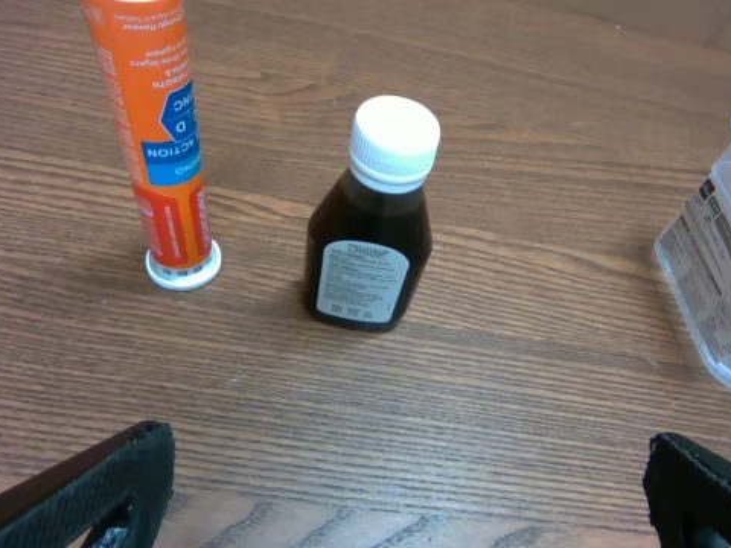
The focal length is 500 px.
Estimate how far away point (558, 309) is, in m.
0.279
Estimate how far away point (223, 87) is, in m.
0.333
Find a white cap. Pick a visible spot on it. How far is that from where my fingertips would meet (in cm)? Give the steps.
Where the fingertips would meet: at (402, 450), depth: about 9.5 cm
White cap: at (395, 139), depth: about 15.9 cm
Forward = object depth - fingertip depth = 15.9 - 9.5 = 6.4 cm
Right of the fingertips: about -0.3 cm
Down from the fingertips: about -7.7 cm
Total distance = sqrt(forward^2 + right^2 + down^2) = sqrt(6.4^2 + (-0.3)^2 + (-7.7)^2) = 10.0 cm
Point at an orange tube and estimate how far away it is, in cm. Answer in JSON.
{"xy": [137, 28], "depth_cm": 13.9}
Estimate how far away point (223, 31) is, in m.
0.373
